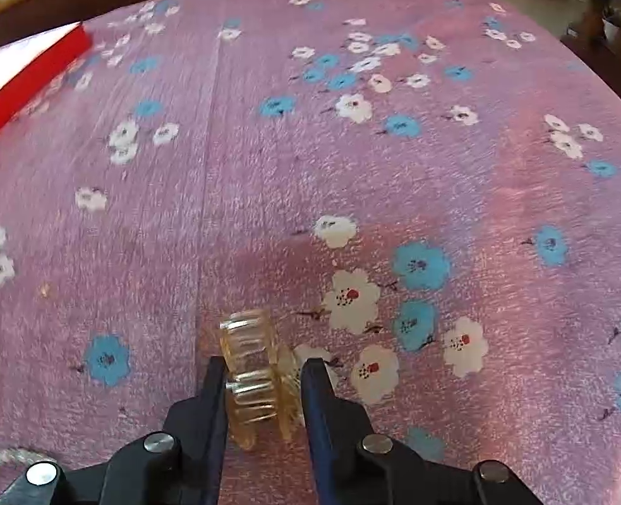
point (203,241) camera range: 0.174 metres
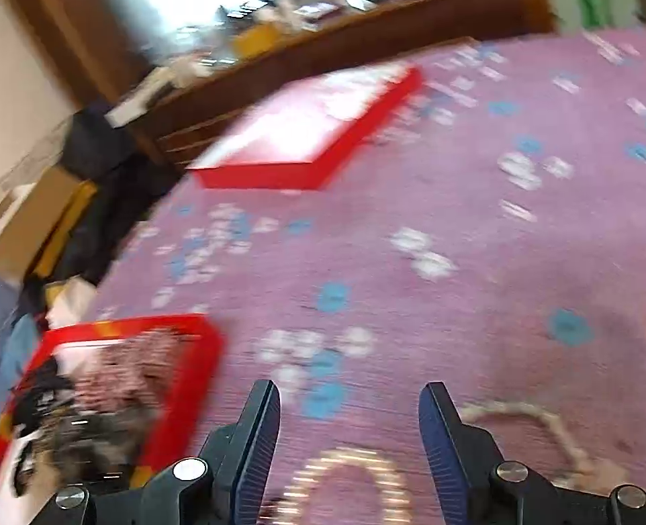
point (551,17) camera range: 0.561 metres
